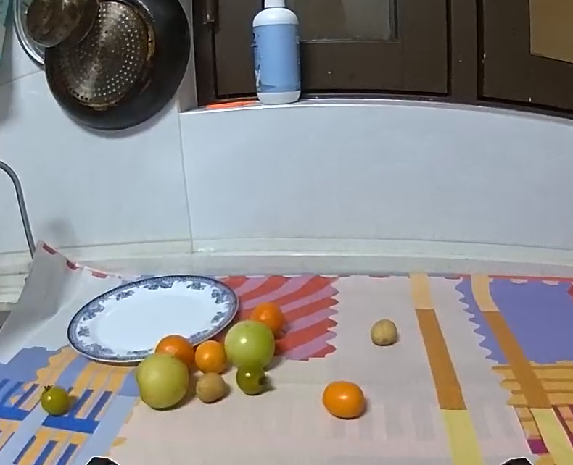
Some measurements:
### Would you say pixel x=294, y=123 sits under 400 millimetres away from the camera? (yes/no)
No.

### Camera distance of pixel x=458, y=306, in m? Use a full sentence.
Relative to the camera, pixel x=458, y=306 sits at a depth of 0.536 metres.

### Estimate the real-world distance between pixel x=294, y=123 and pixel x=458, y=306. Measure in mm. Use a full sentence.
Taking depth into account, pixel x=294, y=123 and pixel x=458, y=306 are 316 millimetres apart.

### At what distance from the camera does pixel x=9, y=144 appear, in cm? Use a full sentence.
In this image, the depth of pixel x=9, y=144 is roughly 63.1 centimetres.

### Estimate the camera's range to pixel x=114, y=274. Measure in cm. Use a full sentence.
From the viewpoint of this photo, pixel x=114, y=274 is 66.3 centimetres away.

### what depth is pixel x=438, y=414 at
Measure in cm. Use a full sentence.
The z-distance from the camera to pixel x=438, y=414 is 34.3 centimetres.

